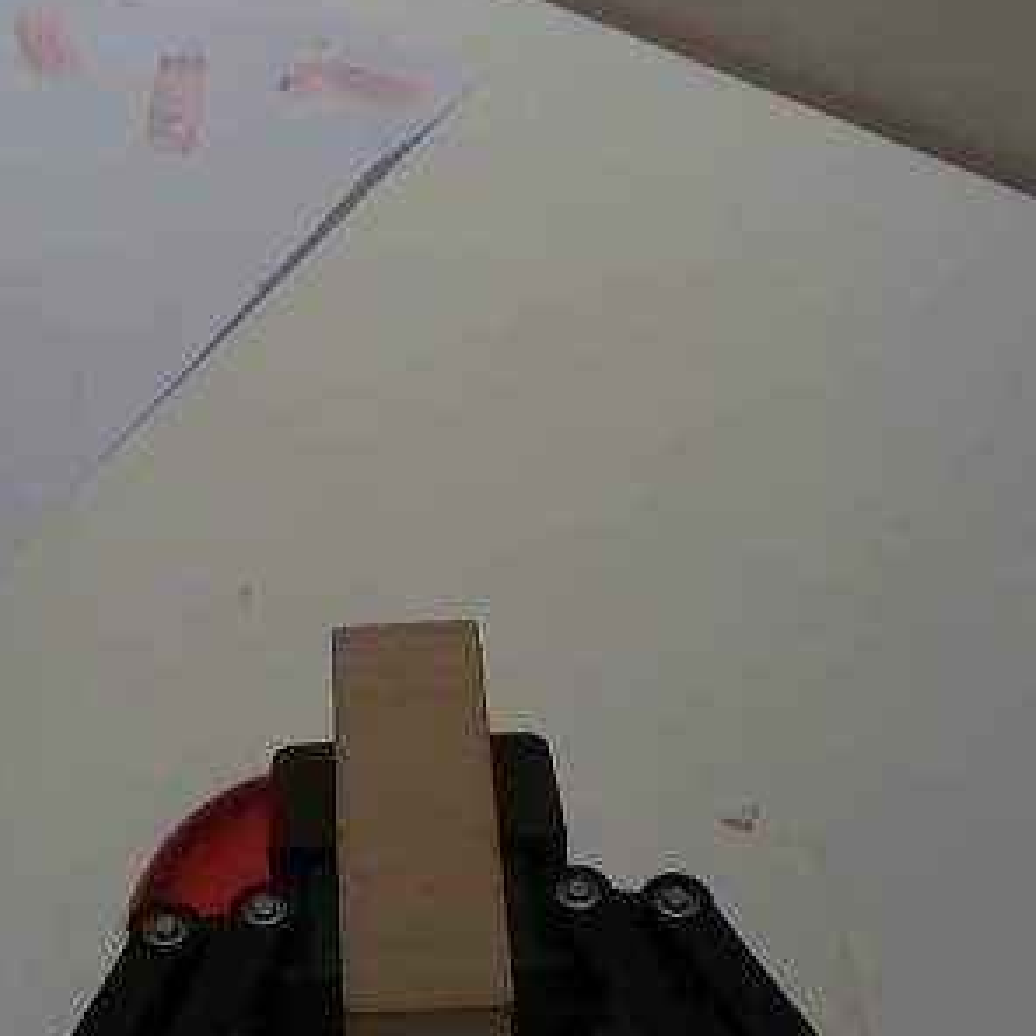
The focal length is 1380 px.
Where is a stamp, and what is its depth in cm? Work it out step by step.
Position in the image: (414, 820)
Endpoints: (333, 847), (500, 838)
Span in the image = sqrt((500 - 333)^2 + (847 - 838)^2) = 167 px
True span ≈ 1.8 cm
Distance from the camera = focal length * true span / span in the image = 1380 * 1.8 / 167 = 14.9 cm
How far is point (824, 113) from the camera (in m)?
0.380
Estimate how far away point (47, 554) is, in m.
0.280
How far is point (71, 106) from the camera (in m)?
0.363
